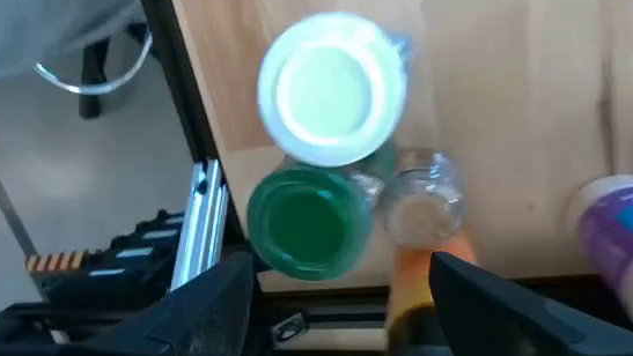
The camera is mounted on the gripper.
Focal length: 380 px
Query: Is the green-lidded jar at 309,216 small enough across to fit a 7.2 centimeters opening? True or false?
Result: true
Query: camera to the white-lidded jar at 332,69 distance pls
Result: 11.3 centimeters
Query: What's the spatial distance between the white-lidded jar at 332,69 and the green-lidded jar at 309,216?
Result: 4.9 centimeters
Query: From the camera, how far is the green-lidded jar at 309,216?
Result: 13.2 centimeters
